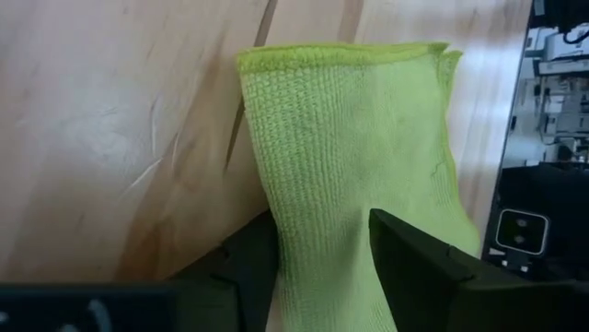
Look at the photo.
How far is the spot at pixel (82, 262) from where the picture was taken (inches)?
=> 2.3
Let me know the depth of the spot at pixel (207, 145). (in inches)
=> 3.0
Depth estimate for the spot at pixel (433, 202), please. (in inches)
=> 7.4
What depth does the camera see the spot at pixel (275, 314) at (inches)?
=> 4.0
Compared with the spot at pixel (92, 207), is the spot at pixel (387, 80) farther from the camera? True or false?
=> true
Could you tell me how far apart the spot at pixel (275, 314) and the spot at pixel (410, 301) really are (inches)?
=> 1.9
